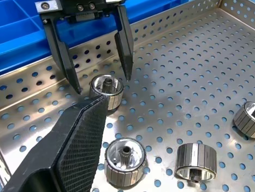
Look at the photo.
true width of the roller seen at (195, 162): 3.4 centimetres
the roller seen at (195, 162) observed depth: 17.6 centimetres
